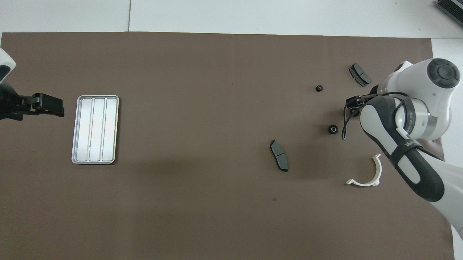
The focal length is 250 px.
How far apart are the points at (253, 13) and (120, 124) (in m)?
0.644
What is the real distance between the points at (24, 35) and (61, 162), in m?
0.514
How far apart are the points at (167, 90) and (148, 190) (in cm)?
36.1
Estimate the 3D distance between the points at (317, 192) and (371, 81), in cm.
44.7
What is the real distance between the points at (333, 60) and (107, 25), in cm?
85.5
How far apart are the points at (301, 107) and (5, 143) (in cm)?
104.5
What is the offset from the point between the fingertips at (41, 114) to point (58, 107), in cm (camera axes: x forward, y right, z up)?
-5.0, 7.3, 1.1
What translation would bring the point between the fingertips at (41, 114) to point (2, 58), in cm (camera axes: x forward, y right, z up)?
-17.8, 7.7, 7.4
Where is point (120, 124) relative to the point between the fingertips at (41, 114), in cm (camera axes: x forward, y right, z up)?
31.5, 3.8, -1.6
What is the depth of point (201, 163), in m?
0.861
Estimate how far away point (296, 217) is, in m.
0.847
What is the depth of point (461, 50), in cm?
92.7
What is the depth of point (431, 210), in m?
0.849
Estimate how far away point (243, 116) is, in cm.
88.5
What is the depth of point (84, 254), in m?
0.812
